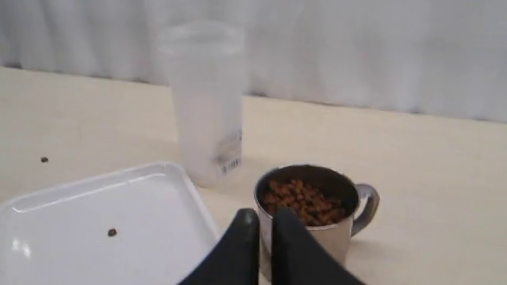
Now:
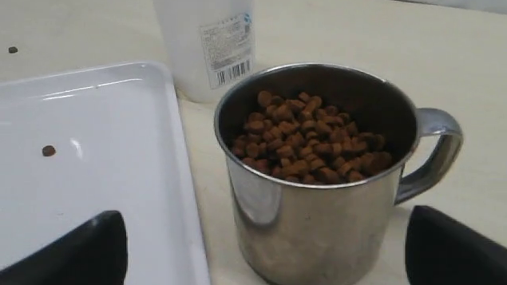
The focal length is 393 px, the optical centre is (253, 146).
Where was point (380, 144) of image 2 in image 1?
[338, 204]
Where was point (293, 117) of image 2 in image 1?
[290, 194]
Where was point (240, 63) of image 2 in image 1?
[235, 160]
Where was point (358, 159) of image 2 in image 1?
[329, 213]
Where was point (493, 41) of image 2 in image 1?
[388, 131]
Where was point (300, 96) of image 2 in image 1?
[291, 181]
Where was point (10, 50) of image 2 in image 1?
[42, 160]
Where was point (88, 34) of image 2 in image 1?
[102, 142]
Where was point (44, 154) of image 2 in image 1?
[109, 235]
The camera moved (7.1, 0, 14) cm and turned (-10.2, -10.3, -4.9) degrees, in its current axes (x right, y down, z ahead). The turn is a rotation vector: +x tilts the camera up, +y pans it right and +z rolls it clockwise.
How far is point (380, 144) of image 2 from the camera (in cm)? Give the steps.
Same point in image 1: (338, 204)
Lens distortion: small
Corrected for the turn = (338, 204) rotated by (10.2, 10.3, 4.9) degrees = (412, 145)
Disparity in x = 412 - 380 = 32 px
Pixels from centre = 412 - 253 = 159 px
Depth = (focal length × move right - pixels from centre × move ahead) / disparity = (393 × 7.1 - 159 × 14) / 32 = (2790.3 - 2226) / 32 = 564.3 / 32 = 17.6 cm
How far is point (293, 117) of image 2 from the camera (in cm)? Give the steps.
Same point in image 1: (290, 194)
Lens distortion: small
Corrected for the turn = (290, 194) rotated by (10.2, 10.3, 4.9) degrees = (362, 130)
Disparity in x = 362 - 293 = 69 px
Pixels from centre = 362 - 253 = 109 px
Depth = (focal length × move right - pixels from centre × move ahead) / disparity = (393 × 7.1 - 109 × 14) / 69 = (2790.3 - 1526) / 69 = 1264.3 / 69 = 18.3 cm
